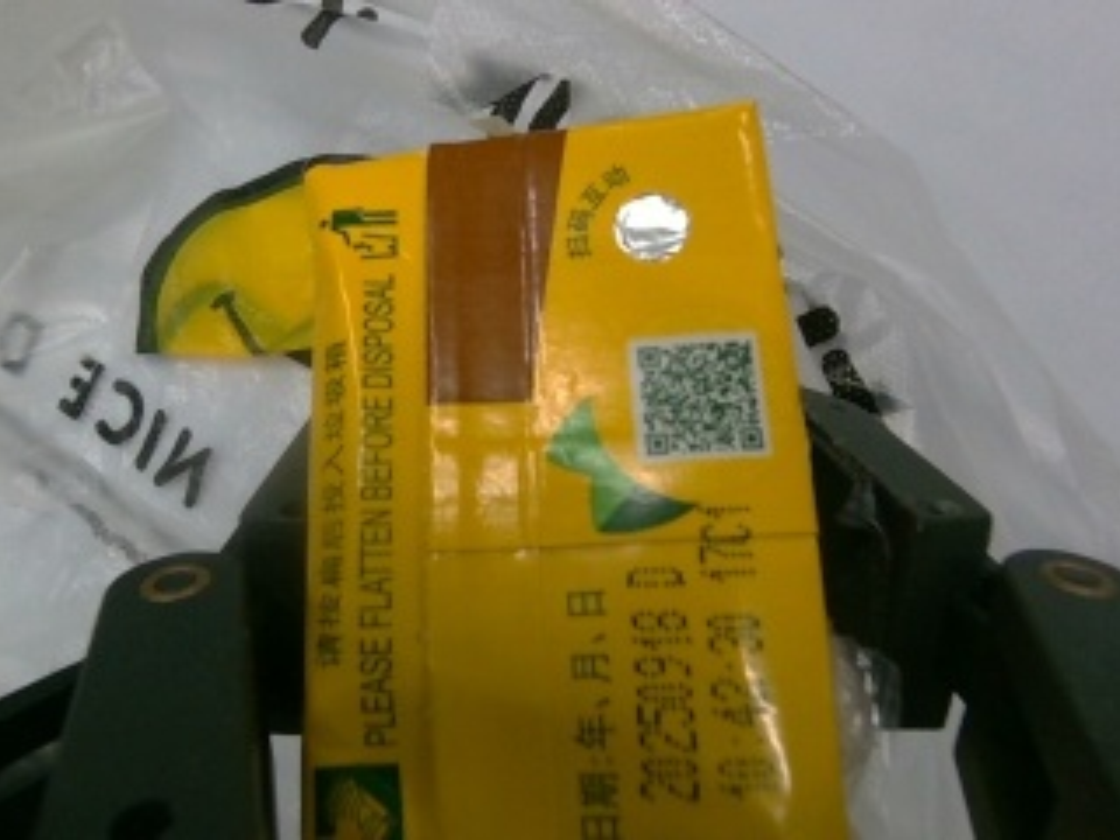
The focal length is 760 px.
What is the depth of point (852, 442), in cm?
8.4
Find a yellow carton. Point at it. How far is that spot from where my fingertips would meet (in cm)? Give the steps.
Where the fingertips would meet: at (597, 463), depth ≈ 11.2 cm
Yellow carton: at (572, 684), depth ≈ 6.6 cm
Ahead = object depth - fingertip depth = 6.6 - 11.2 = -4.6 cm
Right of the fingertips ≈ -0.6 cm
Down from the fingertips ≈ 1.6 cm
Straight-line distance = sqrt(ahead^2 + right^2 + down^2) = sqrt((-4.6)^2 + (-0.6)^2 + 1.6^2) = 4.9 cm
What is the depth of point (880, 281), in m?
0.164
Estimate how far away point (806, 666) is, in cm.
6.5
